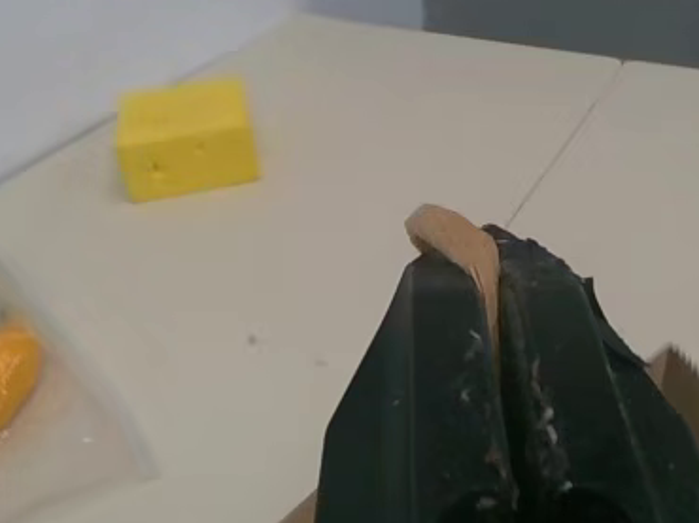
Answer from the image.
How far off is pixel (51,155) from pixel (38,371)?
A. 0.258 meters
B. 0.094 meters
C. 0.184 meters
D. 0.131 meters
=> A.
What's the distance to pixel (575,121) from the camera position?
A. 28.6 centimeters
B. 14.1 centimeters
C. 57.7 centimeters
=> C.
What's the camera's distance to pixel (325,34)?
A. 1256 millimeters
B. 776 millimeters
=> B.
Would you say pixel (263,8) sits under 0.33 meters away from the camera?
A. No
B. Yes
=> A.
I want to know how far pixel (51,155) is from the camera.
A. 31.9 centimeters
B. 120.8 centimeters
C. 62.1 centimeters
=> C.
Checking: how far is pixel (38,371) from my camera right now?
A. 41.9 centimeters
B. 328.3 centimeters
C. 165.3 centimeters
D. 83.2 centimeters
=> A.
